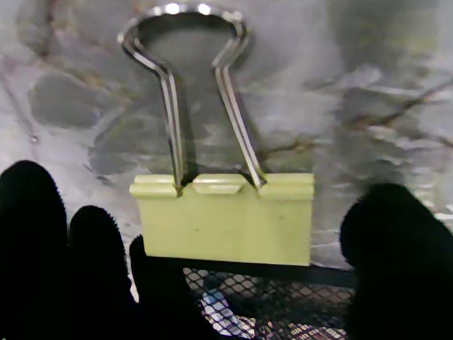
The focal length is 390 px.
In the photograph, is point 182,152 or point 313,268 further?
point 313,268

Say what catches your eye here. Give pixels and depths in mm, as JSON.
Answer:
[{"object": "pale-yellow binder clip", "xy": [223, 214], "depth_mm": 111}]

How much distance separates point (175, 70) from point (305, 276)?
0.132 m

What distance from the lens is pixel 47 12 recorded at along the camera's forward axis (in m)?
0.066

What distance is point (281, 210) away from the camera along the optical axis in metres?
0.108

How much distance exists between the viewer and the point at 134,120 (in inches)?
3.59

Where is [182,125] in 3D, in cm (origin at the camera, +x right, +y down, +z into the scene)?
(-1.1, -1.0, 9.2)

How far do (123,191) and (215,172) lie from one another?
0.036 m

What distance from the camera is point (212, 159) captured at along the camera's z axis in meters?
0.104

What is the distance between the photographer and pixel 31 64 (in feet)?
0.252

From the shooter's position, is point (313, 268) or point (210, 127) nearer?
point (210, 127)

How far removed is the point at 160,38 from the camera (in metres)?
0.070

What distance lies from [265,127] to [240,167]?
1.9 cm

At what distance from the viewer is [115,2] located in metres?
0.064

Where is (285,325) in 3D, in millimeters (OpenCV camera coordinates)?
(28, 75, 188)

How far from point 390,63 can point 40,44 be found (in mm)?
64

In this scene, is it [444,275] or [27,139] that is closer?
[444,275]

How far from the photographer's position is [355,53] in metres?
0.071
